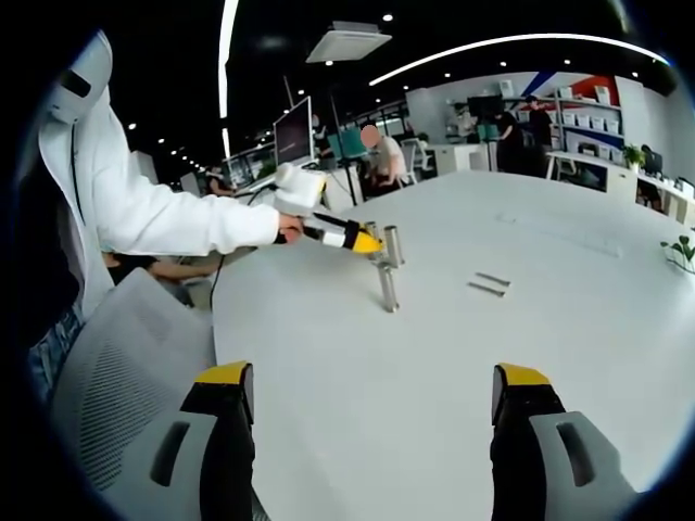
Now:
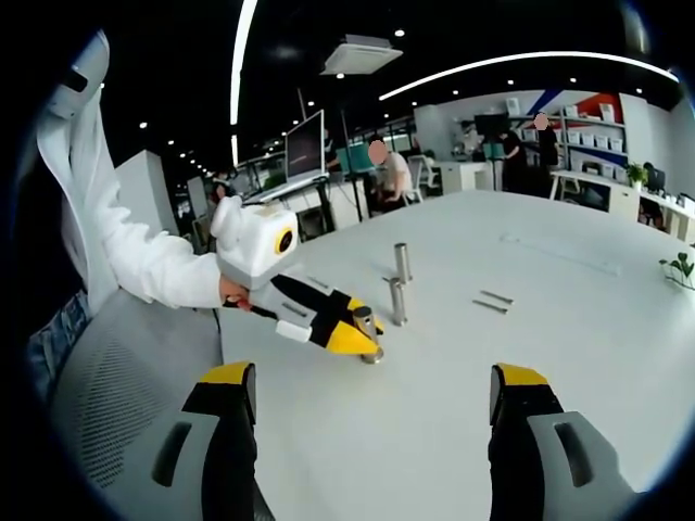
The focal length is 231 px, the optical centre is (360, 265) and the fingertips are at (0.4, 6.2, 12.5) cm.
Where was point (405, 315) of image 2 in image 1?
[396, 301]
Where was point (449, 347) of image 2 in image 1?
[443, 333]
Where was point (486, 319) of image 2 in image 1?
[482, 303]
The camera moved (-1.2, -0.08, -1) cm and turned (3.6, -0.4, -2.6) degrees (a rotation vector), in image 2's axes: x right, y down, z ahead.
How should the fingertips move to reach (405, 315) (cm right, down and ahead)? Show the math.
Match in image 1: (396, 301)
Lens distortion: small
Corrected for the turn = (396, 301) rotated by (-3.6, 0.4, 2.6) degrees = (396, 318)
Parallax in x = 396 - 405 = -9 px, too small to triangulate
Depth ≈ 27.7 cm
Right of the camera = (x - centre x) × depth / focal length = (405 - 360) × 27.7 / 231 = 5.4 cm
Down from the camera = (y - centre y) × depth / focal length = (315 - 265) × 27.7 / 231 = 6.0 cm
From the fingertips = (right, down, depth) - fingertips = (5.4, 6.0, 27.7) - (0.4, 6.2, 12.5) = (5.0, -0.2, 15.2) cm
Between the fingers? no
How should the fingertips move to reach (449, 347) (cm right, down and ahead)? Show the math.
Match in image 1: (443, 333)
Lens distortion: small
Corrected for the turn = (443, 333) rotated by (-3.6, 0.4, 2.6) degrees = (443, 353)
Parallax in x = 443 - 449 = -6 px, too small to triangulate
Depth ≈ 22.8 cm
Right of the camera ≈ 9.6 cm
Down from the camera ≈ 8.9 cm
From the fingertips = (right, down, depth) - fingertips = (9.6, 8.9, 22.8) - (0.4, 6.2, 12.5) = (9.2, 2.7, 10.3) cm
Between the fingers? no
